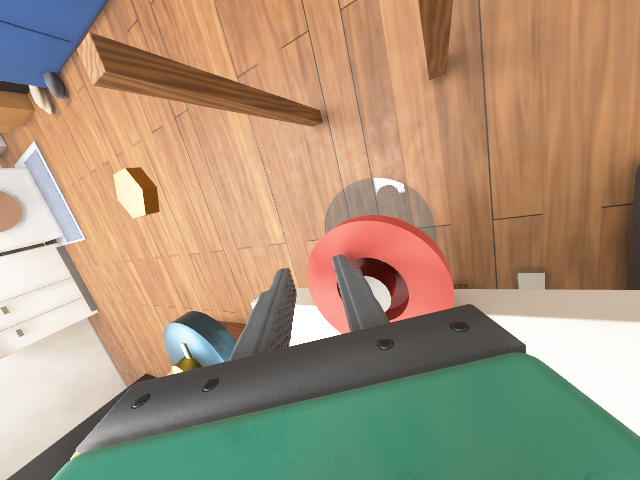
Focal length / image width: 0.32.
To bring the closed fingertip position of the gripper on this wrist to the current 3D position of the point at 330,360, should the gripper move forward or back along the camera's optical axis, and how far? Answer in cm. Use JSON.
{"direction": "back", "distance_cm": 12.1}

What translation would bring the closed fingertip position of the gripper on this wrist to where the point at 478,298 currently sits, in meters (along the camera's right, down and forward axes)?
(0.138, 0.021, 0.009)

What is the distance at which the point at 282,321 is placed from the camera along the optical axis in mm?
123

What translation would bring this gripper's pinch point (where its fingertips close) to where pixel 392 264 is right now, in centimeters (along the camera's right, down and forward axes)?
(6.0, -1.0, -1.0)

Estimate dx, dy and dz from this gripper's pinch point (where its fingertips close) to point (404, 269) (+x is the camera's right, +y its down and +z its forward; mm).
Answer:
(68, -6, -13)

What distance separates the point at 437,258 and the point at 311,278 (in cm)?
10.7

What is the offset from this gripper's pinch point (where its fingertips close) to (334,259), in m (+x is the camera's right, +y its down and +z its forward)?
(0.016, -0.014, -0.012)

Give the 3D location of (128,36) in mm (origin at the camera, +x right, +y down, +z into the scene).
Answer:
(-1053, -1119, 1257)

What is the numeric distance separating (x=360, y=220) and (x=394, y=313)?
87 mm

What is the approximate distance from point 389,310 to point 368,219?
0.292 ft

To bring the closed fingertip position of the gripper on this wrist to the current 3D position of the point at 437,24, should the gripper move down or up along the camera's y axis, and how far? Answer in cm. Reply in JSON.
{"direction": "up", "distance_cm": 43.6}

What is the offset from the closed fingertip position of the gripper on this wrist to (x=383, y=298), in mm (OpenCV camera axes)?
(54, 17, -7)

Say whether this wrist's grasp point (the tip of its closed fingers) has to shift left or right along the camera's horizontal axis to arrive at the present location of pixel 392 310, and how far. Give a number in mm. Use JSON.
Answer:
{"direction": "right", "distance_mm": 69}

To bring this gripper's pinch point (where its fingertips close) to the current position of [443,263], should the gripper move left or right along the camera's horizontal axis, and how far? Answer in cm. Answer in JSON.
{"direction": "right", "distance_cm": 8.9}

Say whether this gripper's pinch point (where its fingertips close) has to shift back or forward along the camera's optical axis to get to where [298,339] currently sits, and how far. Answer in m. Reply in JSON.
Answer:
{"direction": "forward", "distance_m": 0.093}

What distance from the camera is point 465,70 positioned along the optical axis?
70.7 centimetres

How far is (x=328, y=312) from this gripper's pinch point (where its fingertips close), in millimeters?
54

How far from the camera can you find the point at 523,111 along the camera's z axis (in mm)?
681

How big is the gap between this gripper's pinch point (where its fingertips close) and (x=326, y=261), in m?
0.021

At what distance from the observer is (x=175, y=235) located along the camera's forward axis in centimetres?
169.0
